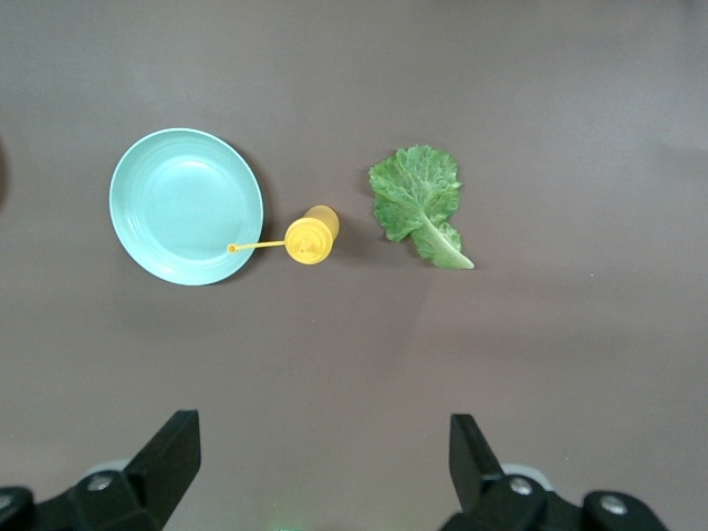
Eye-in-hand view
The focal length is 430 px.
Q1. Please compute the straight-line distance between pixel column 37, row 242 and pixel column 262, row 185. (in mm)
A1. about 328 mm

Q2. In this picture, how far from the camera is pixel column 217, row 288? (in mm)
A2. about 591 mm

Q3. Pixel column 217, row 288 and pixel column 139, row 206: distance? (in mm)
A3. about 146 mm

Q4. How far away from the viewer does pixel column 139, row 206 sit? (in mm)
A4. about 559 mm

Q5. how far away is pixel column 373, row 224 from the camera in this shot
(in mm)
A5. about 563 mm

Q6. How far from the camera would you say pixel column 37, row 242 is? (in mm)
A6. about 585 mm

